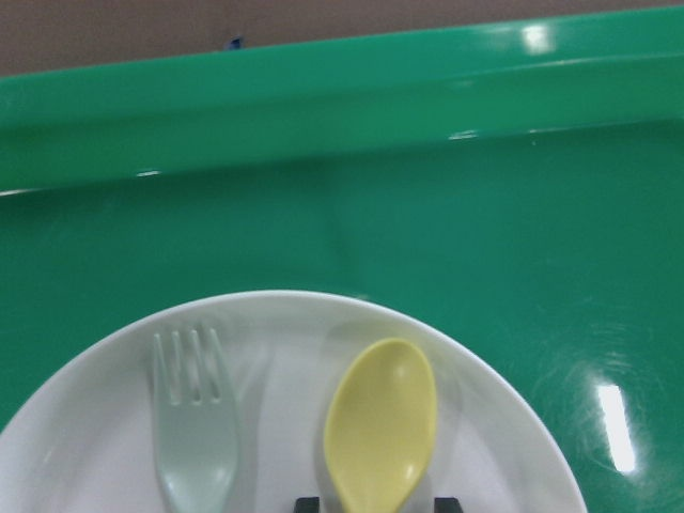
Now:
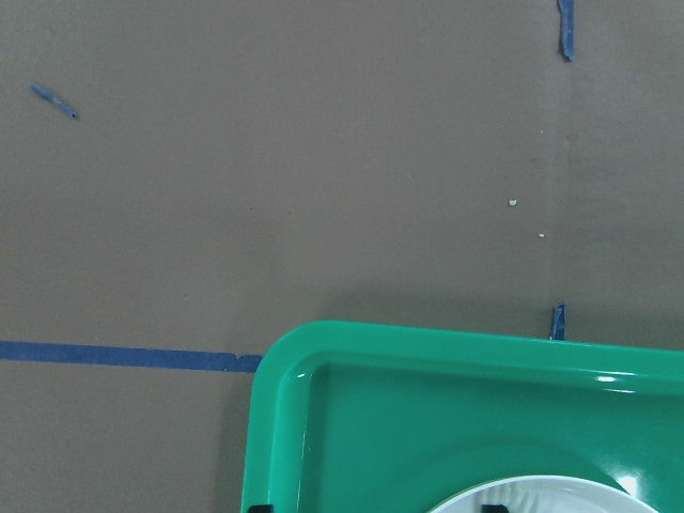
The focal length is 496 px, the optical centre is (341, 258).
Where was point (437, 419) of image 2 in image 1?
[72, 261]
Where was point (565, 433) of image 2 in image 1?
[282, 239]
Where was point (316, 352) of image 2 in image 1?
out of view
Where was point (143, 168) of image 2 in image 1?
out of view
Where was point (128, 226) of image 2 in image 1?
out of view
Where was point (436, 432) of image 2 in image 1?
[74, 282]
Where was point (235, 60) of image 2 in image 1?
out of view
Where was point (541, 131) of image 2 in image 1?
out of view
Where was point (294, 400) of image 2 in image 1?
out of view
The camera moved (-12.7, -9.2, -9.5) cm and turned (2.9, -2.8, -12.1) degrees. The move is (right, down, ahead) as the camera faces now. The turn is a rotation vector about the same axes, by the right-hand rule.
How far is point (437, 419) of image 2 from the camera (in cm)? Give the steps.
In image 1: (72, 261)
Lens distortion: small
With the camera's turn undone = (72, 261) rotated by (-2.9, 2.8, 12.1) degrees = (105, 233)
Disparity in x = 105 - 437 = -332 px
Pixels from centre = 105 - 341 = -236 px
Depth = (focal length * move right - pixels from centre * move ahead) / disparity = (496 * (-12.7) - (-236) * (-9.5)) / (-332) = (-6299.2 - 2242) / (-332) = -8541.2 / (-332) = 25.7 cm
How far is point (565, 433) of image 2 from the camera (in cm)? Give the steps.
In image 1: (282, 239)
Lens distortion: small
With the camera's turn undone = (282, 239) rotated by (-2.9, 2.8, 12.1) degrees = (309, 255)
Disparity in x = 309 - 565 = -256 px
Pixels from centre = 309 - 341 = -32 px
Depth = (focal length * move right - pixels from centre * move ahead) / disparity = (496 * (-12.7) - (-32) * (-9.5)) / (-256) = (-6299.2 - 304) / (-256) = -6603.2 / (-256) = 25.8 cm
